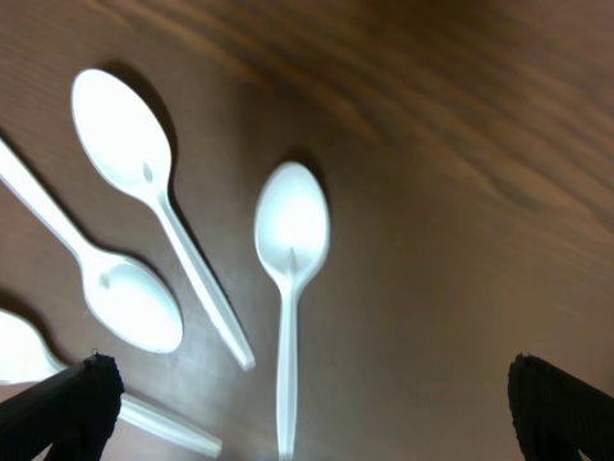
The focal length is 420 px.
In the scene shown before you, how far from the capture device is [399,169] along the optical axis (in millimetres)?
223

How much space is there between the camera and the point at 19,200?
0.210m

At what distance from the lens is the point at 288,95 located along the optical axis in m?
0.213

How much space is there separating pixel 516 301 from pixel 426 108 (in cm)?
12.2

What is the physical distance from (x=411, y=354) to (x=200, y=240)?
0.135m

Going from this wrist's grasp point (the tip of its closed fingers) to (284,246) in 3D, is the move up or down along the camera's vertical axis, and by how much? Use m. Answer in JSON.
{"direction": "up", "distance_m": 0.026}

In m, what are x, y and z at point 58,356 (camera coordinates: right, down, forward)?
(-0.134, 0.068, 0.223)

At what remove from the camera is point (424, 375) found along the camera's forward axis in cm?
24.2

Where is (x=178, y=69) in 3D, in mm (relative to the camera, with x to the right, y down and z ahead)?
(-64, -80, 208)

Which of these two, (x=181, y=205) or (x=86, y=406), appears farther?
(x=181, y=205)

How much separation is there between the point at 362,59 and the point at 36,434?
7.99 inches

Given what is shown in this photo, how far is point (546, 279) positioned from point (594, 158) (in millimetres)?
73

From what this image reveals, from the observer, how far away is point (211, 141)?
0.214m

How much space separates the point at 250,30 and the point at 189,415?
0.210m

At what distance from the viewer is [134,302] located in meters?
0.220

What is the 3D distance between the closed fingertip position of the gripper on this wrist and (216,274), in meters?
0.138

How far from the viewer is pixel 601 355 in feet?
0.816

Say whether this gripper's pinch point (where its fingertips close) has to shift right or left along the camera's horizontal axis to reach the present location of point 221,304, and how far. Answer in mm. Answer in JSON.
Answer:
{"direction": "left", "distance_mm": 46}

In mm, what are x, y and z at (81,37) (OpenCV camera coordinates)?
(-110, -94, 202)

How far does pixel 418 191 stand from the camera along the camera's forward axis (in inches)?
8.88

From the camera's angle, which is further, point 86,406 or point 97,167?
point 97,167

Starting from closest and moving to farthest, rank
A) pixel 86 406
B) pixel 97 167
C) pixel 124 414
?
pixel 86 406, pixel 97 167, pixel 124 414

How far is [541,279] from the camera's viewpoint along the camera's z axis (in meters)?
0.238

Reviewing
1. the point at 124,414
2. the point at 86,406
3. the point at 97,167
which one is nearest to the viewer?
the point at 86,406

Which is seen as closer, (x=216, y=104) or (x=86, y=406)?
(x=86, y=406)

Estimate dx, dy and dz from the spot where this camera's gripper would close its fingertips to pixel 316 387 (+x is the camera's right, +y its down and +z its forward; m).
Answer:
(0.006, 0.056, 0.142)

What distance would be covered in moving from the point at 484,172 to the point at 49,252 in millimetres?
235
